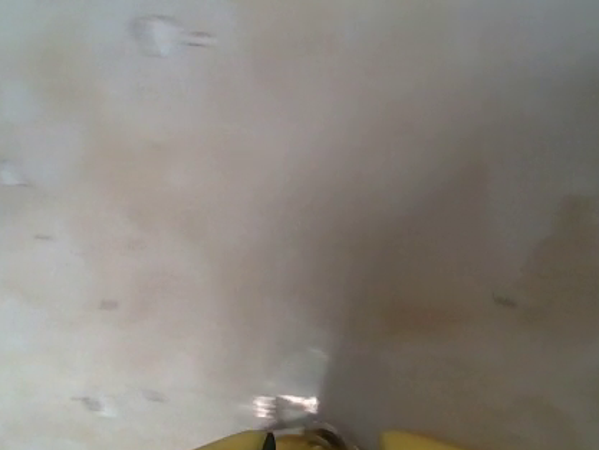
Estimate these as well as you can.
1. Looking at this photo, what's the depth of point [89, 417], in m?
0.125 m
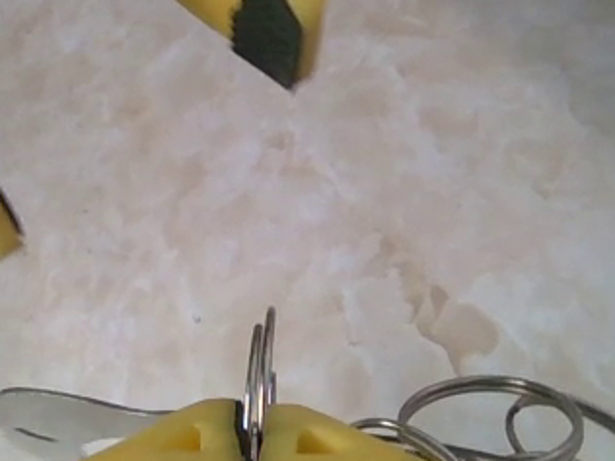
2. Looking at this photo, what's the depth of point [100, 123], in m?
0.489 m
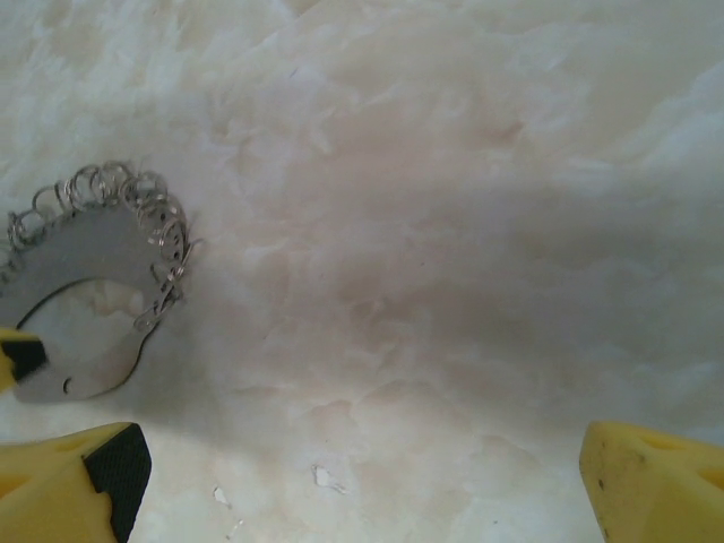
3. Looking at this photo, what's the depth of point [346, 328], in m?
0.185 m
